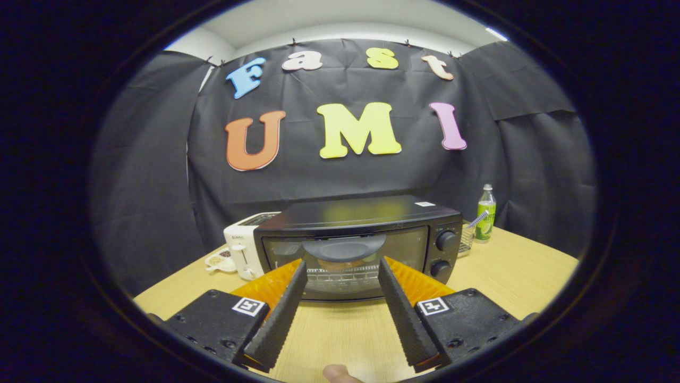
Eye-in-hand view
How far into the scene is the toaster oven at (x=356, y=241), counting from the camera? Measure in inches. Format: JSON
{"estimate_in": 7.3}
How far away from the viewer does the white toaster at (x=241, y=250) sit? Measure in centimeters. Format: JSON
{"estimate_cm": 27.9}
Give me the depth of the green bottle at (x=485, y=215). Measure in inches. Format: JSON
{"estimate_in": 13.3}
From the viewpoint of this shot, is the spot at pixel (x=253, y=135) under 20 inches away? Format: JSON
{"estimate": false}
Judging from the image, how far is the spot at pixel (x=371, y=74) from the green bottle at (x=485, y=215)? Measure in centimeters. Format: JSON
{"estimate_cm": 87.0}
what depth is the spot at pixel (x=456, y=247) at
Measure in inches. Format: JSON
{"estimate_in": 8.1}
